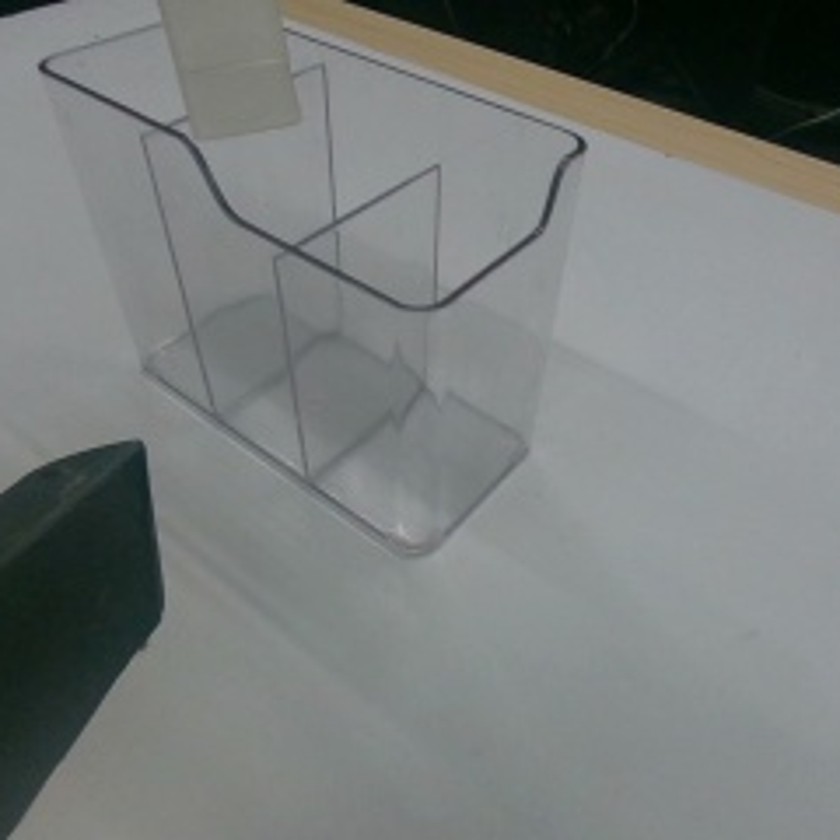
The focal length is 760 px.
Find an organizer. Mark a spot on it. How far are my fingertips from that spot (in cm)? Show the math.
Where the fingertips would meet: pixel (513, 463), depth ≈ 11.2 cm
Organizer: pixel (400, 169), depth ≈ 20.7 cm
Forward = object depth − fingertip depth = 20.7 − 11.2 = 9.5 cm
Right of the fingertips ≈ -2.3 cm
Down from the fingertips ≈ -7.4 cm
Straight-line distance = √(forward² + right² + down²) = √(9.5² + (-2.3)² + (-7.4)²) = 12.3 cm
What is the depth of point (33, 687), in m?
0.07
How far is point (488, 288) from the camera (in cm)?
16.0
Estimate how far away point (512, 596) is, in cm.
20.4
